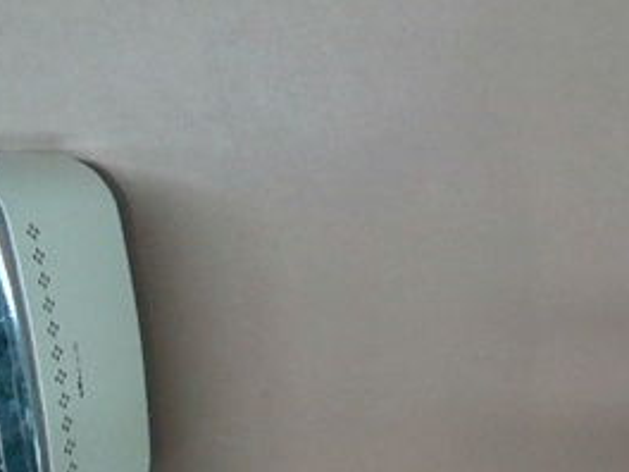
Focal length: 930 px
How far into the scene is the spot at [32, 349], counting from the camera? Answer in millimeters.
Looks like 496 mm.

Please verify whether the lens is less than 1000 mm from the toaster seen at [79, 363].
Yes.

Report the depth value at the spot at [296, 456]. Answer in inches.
Roughly 25.6 in from the viewpoint.

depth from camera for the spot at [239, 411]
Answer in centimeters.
Approximately 65.3 cm.

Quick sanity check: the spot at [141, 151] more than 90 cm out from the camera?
No.

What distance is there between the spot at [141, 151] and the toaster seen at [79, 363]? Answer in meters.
roughly 0.168 m

